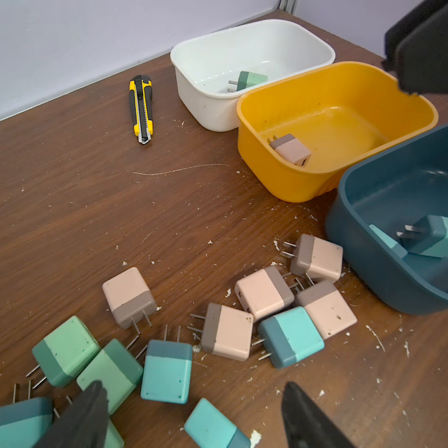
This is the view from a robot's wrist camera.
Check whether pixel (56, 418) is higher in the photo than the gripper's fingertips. No
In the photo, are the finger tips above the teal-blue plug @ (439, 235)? No
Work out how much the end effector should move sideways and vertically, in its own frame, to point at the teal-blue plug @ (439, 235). Right: 258 millimetres; down: 21 millimetres
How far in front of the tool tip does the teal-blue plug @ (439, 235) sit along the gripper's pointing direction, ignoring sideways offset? 173 millimetres
